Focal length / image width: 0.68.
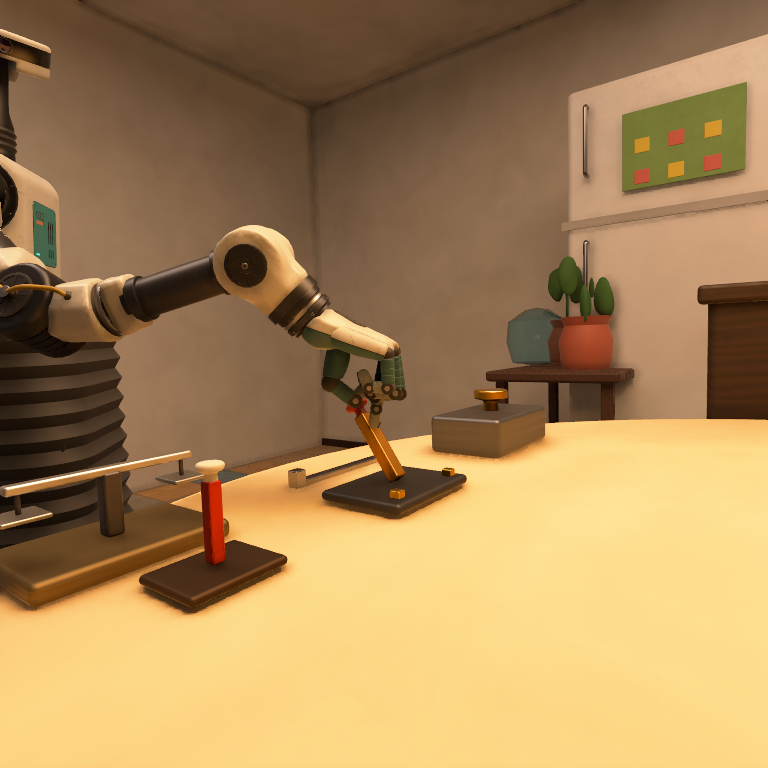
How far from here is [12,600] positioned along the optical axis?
0.388 metres

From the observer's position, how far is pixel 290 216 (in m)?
4.524

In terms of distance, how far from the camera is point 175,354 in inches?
145.18

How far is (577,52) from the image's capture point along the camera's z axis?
3.326 m

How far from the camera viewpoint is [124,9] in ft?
10.609

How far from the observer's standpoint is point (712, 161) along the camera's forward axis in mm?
2129

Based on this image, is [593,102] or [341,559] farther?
[593,102]

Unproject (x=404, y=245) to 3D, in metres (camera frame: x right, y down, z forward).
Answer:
(0.163, -1.101, 4.211)

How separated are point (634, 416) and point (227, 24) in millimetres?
3423

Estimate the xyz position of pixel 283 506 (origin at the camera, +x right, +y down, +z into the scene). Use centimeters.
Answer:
(-11.3, 13.7, 59.4)

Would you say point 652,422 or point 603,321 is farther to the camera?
point 603,321

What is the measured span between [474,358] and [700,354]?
5.985 ft

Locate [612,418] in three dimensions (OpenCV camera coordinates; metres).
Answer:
(0.961, 0.145, 2.228)

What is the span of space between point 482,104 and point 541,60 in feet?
1.487

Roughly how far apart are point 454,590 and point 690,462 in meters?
0.517

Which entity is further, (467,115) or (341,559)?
(467,115)

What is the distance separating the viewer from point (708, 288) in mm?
1120

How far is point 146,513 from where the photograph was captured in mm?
526

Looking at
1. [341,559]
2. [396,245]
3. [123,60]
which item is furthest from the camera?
[396,245]

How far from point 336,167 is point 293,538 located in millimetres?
4547

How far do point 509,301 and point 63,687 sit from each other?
12.061 ft

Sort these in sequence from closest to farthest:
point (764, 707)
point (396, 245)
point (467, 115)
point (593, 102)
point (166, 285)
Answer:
point (764, 707), point (166, 285), point (593, 102), point (467, 115), point (396, 245)

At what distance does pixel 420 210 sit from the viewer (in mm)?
4098
